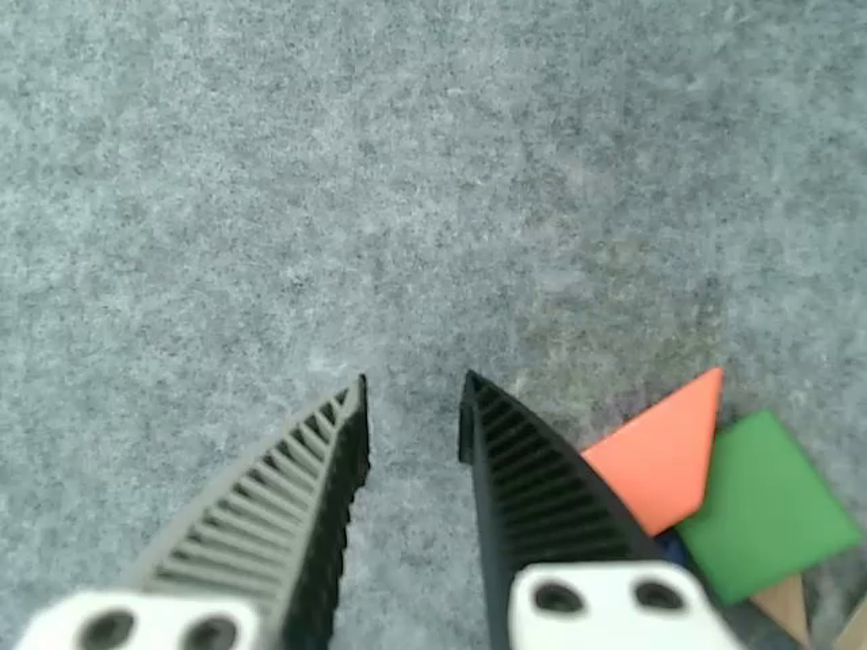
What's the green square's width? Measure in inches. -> 1.4
